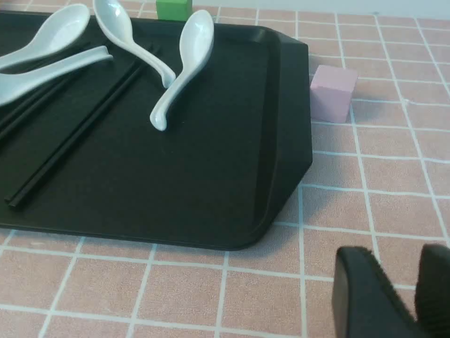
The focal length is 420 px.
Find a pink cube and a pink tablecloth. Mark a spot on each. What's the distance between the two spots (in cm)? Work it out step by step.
Pink cube: at (332, 94), depth ≈ 36.8 cm
Pink tablecloth: at (383, 188), depth ≈ 32.5 cm
Offset across the image ≈ 8.5 cm
Depth offset = 36.8 - 32.5 = 4.3 cm
Total distance = √(offset across the image² + depth offset²) = √(8.5² + 4.3²) = 9.5 cm
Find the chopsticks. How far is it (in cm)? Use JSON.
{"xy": [73, 136], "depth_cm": 36.8}
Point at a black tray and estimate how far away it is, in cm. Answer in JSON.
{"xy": [195, 188], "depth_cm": 32.6}
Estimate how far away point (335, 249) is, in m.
0.284
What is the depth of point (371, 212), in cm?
30.7
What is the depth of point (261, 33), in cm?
48.1
